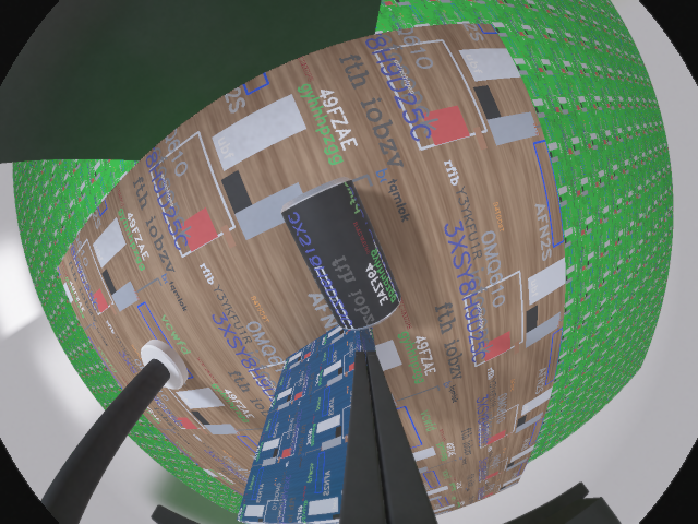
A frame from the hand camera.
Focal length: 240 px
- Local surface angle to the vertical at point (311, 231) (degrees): 70
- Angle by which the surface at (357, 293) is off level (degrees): 1
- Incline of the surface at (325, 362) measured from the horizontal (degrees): 90
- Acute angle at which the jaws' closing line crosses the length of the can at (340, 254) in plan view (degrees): 65
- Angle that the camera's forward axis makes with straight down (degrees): 16
